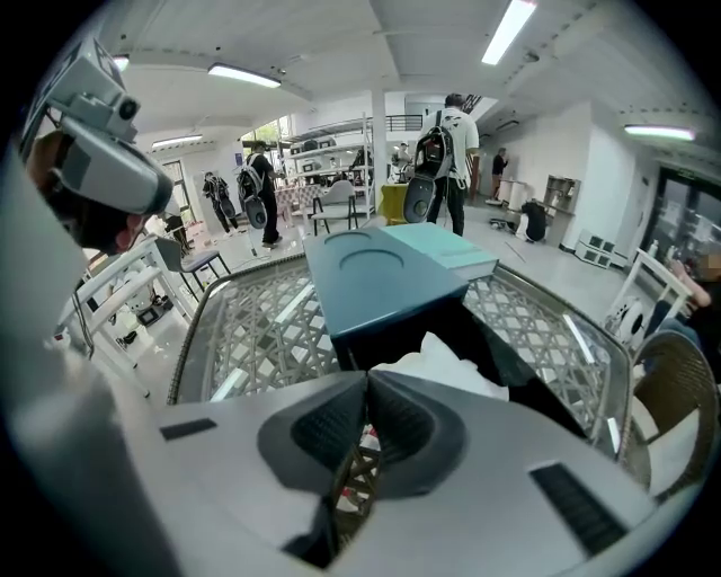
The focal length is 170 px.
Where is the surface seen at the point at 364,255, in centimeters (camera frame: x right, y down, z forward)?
(-0.4, -4.3, 23.0)

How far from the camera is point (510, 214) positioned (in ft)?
9.331

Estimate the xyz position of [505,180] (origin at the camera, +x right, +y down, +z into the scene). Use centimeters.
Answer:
(376.3, -288.9, 342.4)

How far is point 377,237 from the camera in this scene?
0.284 metres

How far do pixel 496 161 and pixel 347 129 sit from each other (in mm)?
4197

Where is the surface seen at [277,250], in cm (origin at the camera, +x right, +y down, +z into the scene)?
(-130.7, -52.7, 229.3)

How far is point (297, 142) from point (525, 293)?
484.1 cm

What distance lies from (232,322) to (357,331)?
24.4cm

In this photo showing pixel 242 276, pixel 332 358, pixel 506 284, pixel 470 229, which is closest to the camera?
pixel 332 358

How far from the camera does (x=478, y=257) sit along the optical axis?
0.930ft

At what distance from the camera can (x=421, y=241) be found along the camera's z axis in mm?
346

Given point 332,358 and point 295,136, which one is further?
point 295,136

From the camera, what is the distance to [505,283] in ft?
0.942

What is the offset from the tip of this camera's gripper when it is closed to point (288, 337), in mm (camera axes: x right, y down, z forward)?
(-101, 17, 112)

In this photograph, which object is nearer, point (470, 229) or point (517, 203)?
point (470, 229)

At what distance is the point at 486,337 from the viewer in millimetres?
148

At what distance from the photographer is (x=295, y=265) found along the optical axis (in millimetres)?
373

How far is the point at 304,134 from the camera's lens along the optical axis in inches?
106.74

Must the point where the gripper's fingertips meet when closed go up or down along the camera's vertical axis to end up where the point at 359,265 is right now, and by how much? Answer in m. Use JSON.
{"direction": "up", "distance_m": 0.079}

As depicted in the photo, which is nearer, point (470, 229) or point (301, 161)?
point (470, 229)

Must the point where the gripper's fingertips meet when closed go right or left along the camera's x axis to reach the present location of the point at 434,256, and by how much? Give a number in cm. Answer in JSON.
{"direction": "right", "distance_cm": 12.6}

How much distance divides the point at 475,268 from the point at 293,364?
1.063 ft

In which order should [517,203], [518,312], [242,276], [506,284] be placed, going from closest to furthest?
[518,312] < [506,284] < [242,276] < [517,203]

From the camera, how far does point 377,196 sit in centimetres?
349.2

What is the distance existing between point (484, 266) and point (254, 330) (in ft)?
1.342

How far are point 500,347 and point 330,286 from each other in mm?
183

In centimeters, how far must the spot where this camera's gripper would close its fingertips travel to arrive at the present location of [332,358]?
9.9
